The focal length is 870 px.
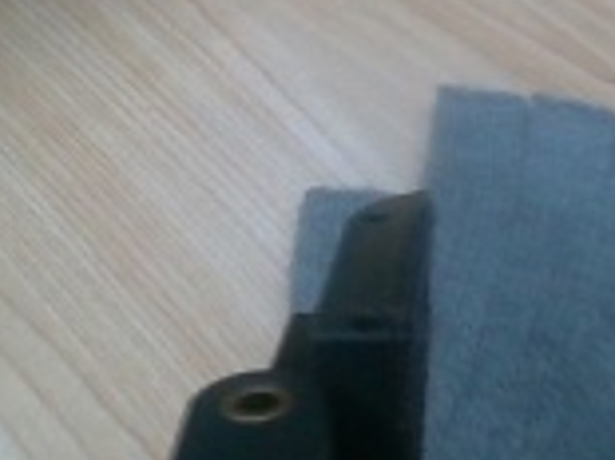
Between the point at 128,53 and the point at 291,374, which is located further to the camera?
the point at 128,53

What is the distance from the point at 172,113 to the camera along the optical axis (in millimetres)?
243

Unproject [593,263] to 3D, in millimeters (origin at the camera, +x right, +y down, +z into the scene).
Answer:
(67, 8, 194)

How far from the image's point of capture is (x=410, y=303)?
8.1 centimetres

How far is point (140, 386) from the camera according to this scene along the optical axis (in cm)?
20.3

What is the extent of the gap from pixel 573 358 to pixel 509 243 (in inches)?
1.28

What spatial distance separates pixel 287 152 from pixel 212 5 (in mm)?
60

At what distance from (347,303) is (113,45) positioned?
7.69 inches

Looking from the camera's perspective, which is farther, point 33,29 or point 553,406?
point 33,29

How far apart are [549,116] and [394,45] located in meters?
0.05

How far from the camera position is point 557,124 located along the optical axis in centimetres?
21.5

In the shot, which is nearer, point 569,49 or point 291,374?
point 291,374

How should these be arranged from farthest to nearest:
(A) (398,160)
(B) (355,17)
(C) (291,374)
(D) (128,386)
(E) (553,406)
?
1. (B) (355,17)
2. (A) (398,160)
3. (D) (128,386)
4. (E) (553,406)
5. (C) (291,374)

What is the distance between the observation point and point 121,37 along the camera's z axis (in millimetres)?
259

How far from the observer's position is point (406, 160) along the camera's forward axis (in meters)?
0.23

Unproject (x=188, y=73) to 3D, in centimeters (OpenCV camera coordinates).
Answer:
(-3.2, -4.4, 25.0)

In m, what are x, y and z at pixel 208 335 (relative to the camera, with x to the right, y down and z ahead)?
(-0.022, 0.024, 0.208)

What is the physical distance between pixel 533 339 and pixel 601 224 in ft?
0.12

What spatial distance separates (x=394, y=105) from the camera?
23.7 cm

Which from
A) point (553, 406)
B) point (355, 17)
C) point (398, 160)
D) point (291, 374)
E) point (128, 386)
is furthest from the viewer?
point (355, 17)

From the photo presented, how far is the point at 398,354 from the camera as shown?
0.07 m

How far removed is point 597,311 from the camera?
0.19 m

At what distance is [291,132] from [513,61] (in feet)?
0.22
